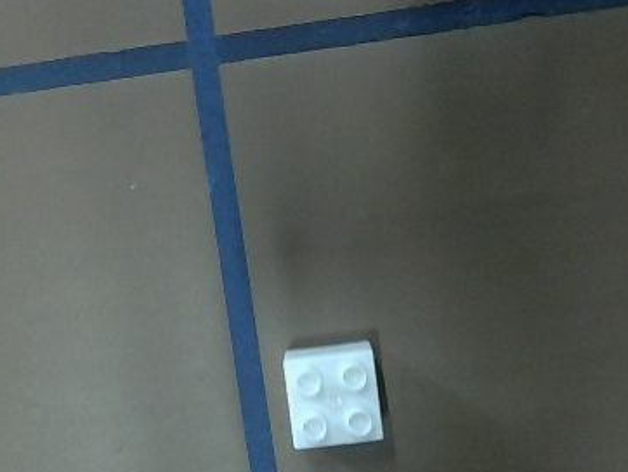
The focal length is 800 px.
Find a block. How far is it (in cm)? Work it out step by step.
Pixel: (332, 379)
Opposite edges: (327, 347), (339, 445)
Size in the image = √((339 - 327)² + (445 - 347)²) = 99 px
Real size ≈ 3.6 cm
Distance = focal length · real size / size in the image = 800 · 3.6 / 99 = 29.1 cm
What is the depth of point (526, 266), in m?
0.30
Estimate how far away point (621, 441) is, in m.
0.30
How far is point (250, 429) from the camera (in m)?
0.31
